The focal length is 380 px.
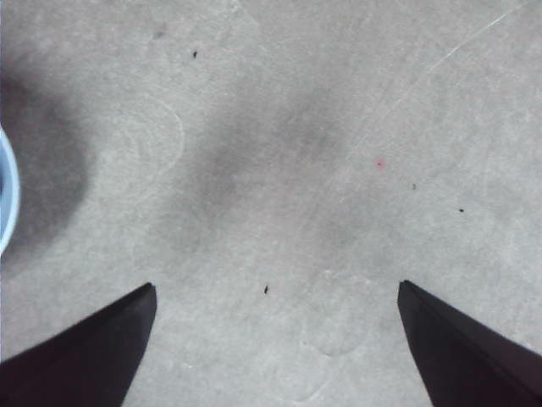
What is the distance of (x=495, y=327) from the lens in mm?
341

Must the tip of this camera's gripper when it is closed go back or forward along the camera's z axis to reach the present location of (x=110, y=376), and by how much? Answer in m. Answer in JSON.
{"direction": "back", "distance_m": 0.028}

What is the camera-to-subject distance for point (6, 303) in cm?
21.1

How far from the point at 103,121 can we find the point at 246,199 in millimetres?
101

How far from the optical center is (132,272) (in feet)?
0.770

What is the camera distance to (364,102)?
302 mm

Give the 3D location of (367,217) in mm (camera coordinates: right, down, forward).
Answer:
(70, 12, 298)

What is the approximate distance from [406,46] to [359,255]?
0.585 ft

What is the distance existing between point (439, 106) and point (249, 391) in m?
0.272

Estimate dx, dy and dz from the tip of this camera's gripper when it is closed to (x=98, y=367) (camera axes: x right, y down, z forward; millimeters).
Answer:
(-43, 9, -33)

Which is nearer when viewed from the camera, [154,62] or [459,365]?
[459,365]

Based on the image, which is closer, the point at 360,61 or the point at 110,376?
the point at 110,376

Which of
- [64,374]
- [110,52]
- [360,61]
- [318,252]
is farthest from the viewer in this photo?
[360,61]

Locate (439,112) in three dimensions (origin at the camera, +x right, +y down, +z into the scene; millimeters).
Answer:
(139, -77, 329)

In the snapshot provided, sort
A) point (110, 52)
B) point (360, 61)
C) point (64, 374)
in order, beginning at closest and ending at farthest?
point (64, 374) < point (110, 52) < point (360, 61)

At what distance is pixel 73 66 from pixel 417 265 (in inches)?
11.15

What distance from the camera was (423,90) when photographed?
0.324 meters

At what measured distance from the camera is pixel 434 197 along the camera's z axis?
0.322 m

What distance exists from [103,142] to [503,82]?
348mm

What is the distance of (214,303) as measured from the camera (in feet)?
0.827

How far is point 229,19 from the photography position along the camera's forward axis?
265 mm

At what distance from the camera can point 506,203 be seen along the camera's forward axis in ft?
1.156

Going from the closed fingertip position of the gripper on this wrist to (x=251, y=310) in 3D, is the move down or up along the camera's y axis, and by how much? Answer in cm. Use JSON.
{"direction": "down", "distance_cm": 4.4}

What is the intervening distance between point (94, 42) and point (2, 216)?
118 mm

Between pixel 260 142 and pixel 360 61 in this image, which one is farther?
pixel 360 61

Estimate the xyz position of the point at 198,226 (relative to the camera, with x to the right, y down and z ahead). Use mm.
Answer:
(-52, 16, 251)

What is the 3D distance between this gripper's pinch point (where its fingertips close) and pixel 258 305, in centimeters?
14.6
